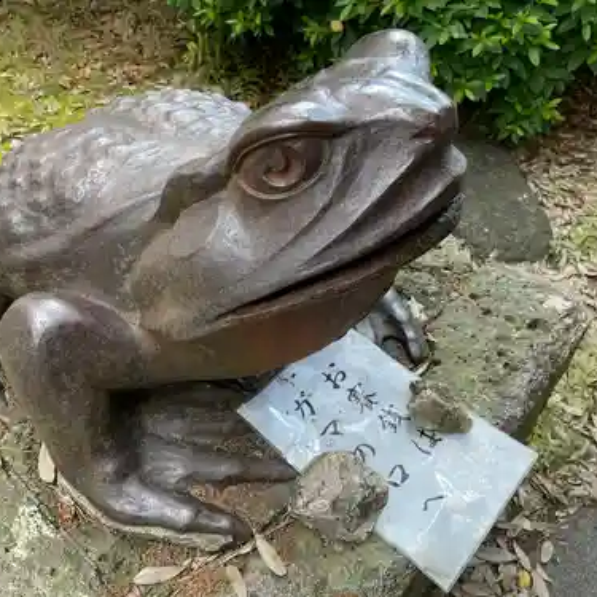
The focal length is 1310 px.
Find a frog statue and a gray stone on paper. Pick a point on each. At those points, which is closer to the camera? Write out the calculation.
Frog statue: at (185, 269), depth ≈ 107.2 cm
Gray stone on paper: at (339, 497), depth ≈ 121.2 cm
Compare the depths: 107.2 < 121.2
Answer: frog statue
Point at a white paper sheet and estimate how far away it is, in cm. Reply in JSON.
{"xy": [395, 449], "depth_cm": 127.5}
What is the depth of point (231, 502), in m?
1.277
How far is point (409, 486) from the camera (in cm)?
125.0
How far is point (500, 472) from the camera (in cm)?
126.4
